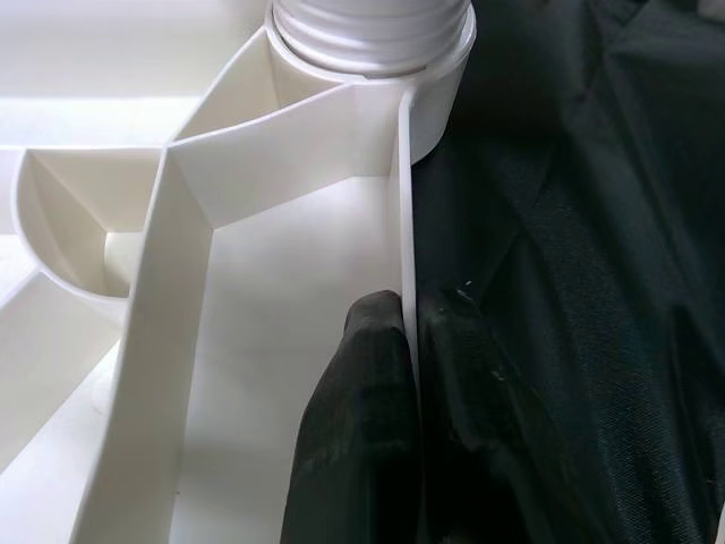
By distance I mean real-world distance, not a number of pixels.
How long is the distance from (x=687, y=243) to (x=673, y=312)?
1.03 inches

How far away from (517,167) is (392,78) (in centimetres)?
5.3

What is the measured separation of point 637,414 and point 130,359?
12.5 cm

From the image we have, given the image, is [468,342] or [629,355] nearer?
[468,342]

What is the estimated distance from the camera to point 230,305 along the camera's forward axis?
14.2 cm

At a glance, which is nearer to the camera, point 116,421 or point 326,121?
point 116,421

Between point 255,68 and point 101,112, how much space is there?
81 mm

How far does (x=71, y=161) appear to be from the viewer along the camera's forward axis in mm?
132

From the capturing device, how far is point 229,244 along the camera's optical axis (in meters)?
0.153

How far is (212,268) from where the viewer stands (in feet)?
0.492

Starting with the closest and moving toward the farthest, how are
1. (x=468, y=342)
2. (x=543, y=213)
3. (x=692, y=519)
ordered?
(x=468, y=342), (x=692, y=519), (x=543, y=213)

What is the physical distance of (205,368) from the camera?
13.1 cm

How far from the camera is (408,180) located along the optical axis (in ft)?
0.350

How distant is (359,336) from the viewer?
0.068 metres

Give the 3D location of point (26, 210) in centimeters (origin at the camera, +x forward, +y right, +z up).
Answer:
(12.4, -9.3, 1.8)

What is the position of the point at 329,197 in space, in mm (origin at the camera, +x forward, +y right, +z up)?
(157, -12, 26)

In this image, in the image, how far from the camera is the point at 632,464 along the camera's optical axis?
0.112 metres

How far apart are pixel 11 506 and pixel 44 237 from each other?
0.071 m

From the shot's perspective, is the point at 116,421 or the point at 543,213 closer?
the point at 116,421

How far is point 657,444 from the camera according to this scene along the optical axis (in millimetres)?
113

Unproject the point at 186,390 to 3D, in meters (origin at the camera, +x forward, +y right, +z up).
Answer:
(0.126, -0.050, -0.032)

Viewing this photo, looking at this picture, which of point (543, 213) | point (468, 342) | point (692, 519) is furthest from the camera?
point (543, 213)

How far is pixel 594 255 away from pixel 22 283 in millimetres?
158
